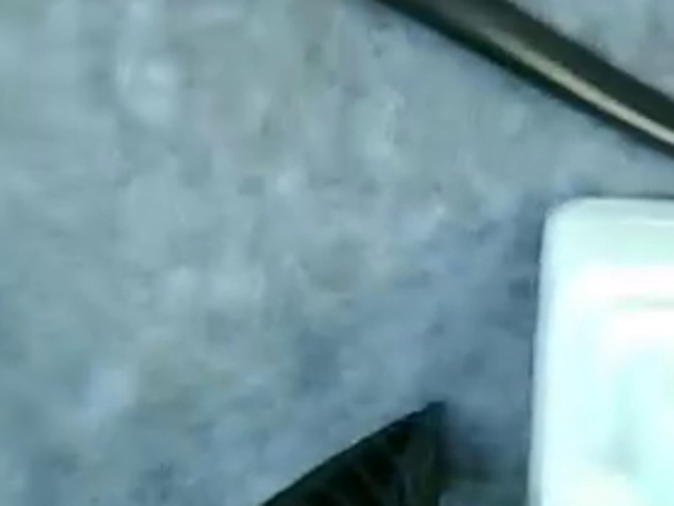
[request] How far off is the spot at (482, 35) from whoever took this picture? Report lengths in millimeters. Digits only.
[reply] 119
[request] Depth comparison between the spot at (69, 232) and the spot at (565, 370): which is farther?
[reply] spot at (69, 232)
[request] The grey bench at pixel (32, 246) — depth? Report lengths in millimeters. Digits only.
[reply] 144
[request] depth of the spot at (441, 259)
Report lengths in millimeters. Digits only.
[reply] 133
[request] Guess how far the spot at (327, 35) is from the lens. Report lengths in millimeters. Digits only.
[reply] 127
